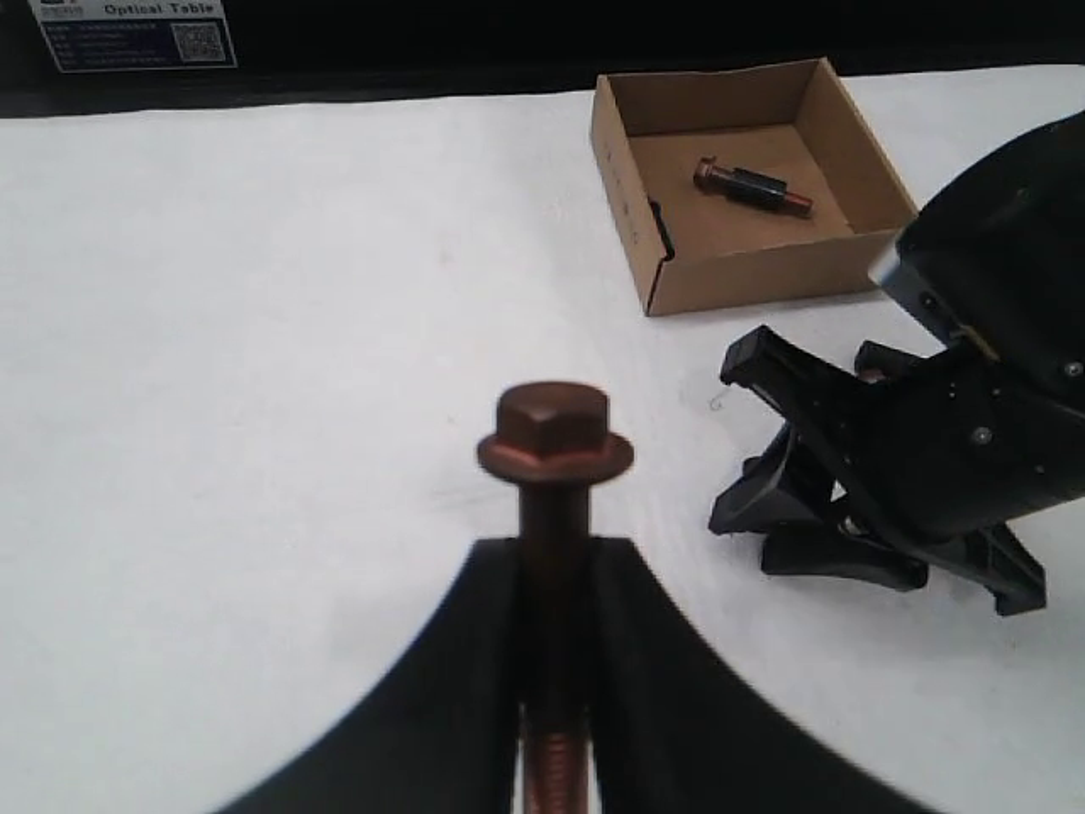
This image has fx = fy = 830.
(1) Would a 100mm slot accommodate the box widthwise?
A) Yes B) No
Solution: B)
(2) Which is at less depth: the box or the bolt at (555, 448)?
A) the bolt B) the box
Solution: A)
